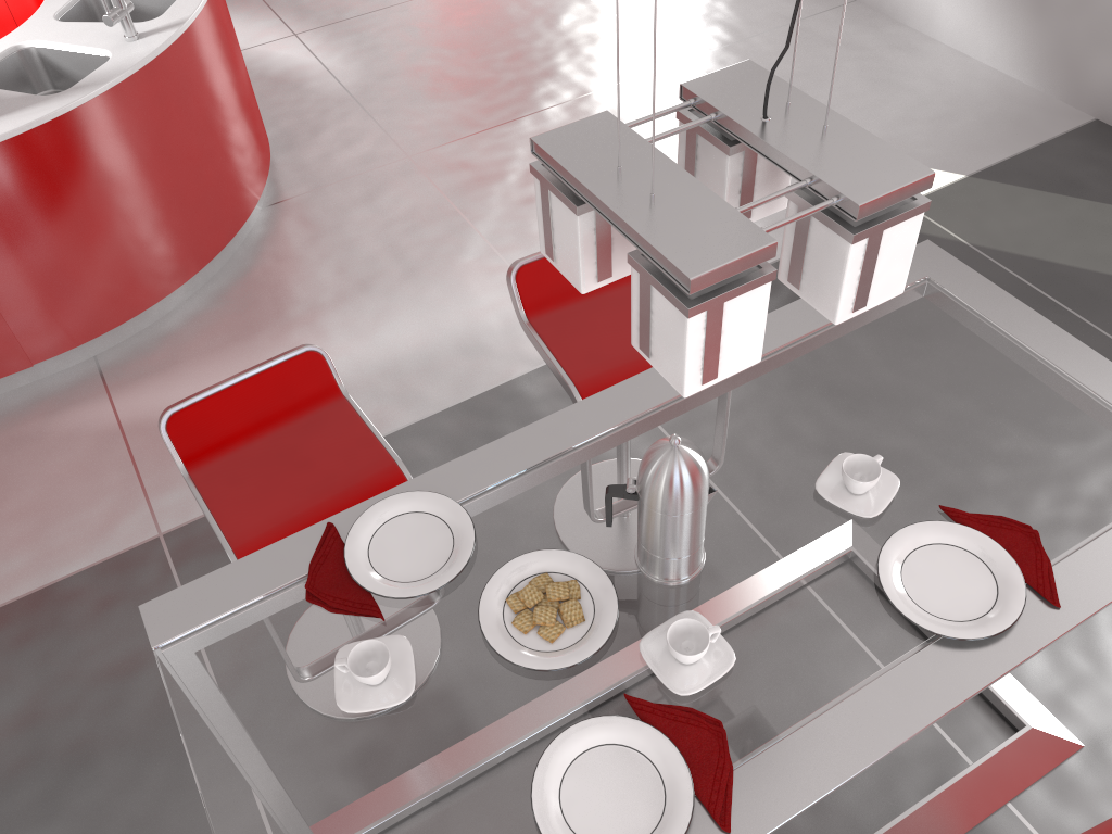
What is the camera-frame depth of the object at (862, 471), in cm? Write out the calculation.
Edges: (858, 453), (858, 495)
Real size across the line of sight: about 6.9 cm
Size in the image = 495 - 453 = 42 px
Focal length: about 960 px
Depth = focal length * real size / size in the image = 960 * 6.9 / 42 = 157.7 cm
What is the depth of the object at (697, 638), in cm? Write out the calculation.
Edges: (666, 635), (720, 635)
Real size across the line of sight: about 7.8 cm
Size in the image = 720 - 666 = 54 px
Depth = focal length * real size / size in the image = 960 * 7.8 / 54 = 138.7 cm
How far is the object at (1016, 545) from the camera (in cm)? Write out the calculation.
Edges: (942, 505), (1059, 607)
Real size across the line of sight: about 24.5 cm
Size in the image = sqrt((1059 - 942)^2 + (607 - 505)^2) = 155 px
Depth = focal length * real size / size in the image = 960 * 24.5 / 155 = 151.7 cm
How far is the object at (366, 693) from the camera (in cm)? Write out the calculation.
Edges: (334, 674), (415, 674)
Real size across the line of sight: about 12.0 cm
Size in the image = 415 - 334 = 81 px
Depth = focal length * real size / size in the image = 960 * 12.0 / 81 = 142.2 cm
